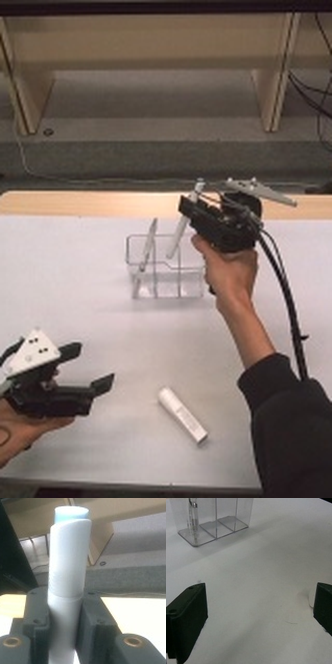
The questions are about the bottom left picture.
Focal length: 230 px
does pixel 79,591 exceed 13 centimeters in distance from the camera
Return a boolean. False
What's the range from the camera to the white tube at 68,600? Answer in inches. Depth: 3.4 inches.
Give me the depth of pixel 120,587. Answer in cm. Around 159.0 centimeters.
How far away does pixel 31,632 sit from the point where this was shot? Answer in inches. Around 2.9 inches.
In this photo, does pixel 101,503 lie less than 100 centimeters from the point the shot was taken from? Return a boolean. False
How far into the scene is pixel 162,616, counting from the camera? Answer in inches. It's roughly 14.4 inches from the lens.
